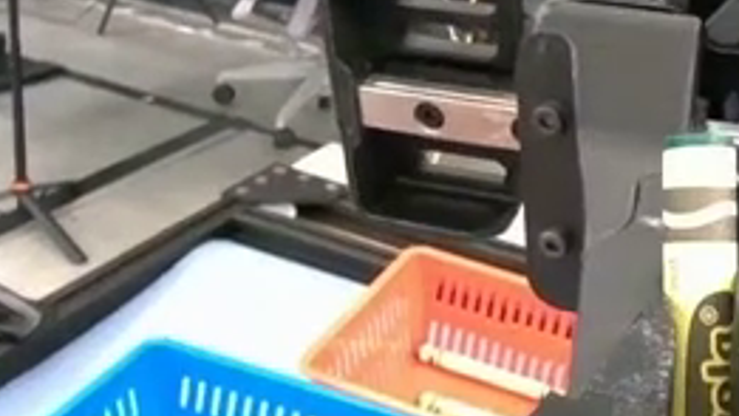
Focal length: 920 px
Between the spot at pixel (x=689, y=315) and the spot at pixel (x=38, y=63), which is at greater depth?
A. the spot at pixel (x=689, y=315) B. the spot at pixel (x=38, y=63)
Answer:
B.
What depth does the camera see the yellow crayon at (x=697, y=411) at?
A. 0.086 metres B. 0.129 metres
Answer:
A.
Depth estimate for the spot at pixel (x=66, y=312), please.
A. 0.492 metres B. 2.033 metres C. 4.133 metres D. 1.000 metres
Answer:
A.
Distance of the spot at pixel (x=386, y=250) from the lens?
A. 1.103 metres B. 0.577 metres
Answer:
B.
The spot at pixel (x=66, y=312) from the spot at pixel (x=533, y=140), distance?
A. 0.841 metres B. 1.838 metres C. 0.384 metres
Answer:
C.
